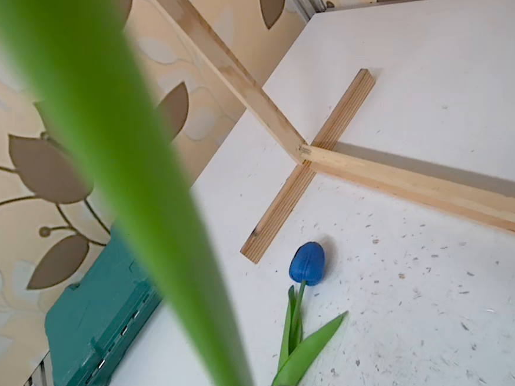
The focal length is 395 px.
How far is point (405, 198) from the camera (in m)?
0.371
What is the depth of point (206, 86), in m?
0.700
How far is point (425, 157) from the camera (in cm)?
39.8
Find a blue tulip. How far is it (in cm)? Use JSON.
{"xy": [307, 265], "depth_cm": 39.0}
